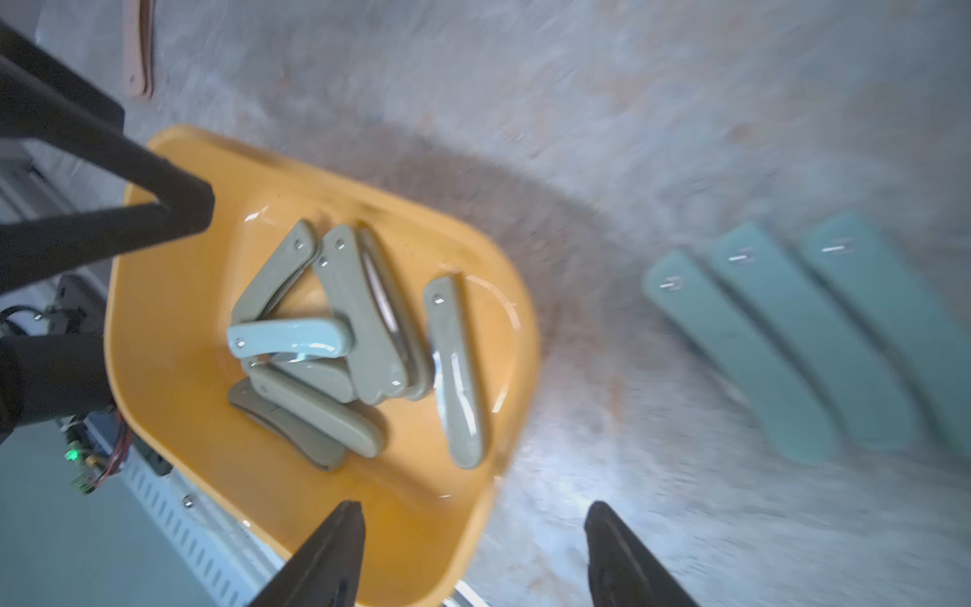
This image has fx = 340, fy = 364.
the yellow plastic tray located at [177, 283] position wrt fingertips: 19.7 cm left, 0.7 cm up, 14.7 cm forward
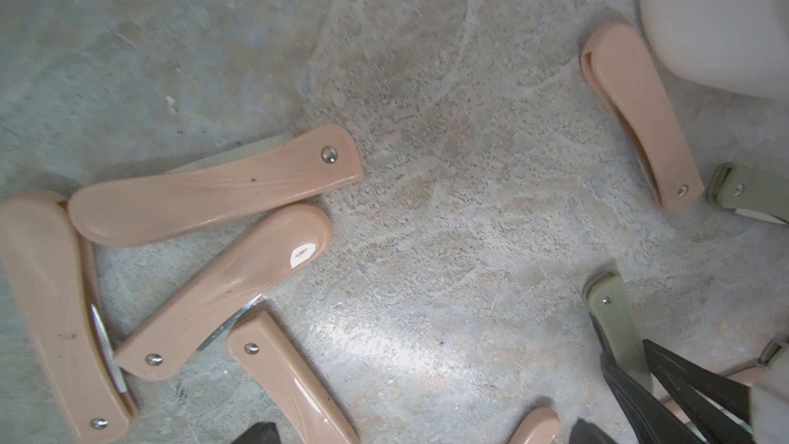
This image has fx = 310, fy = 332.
the peach knife located at [131, 212] position wrt fingertips: 9.8 cm left, 5.3 cm up, 3.7 cm forward
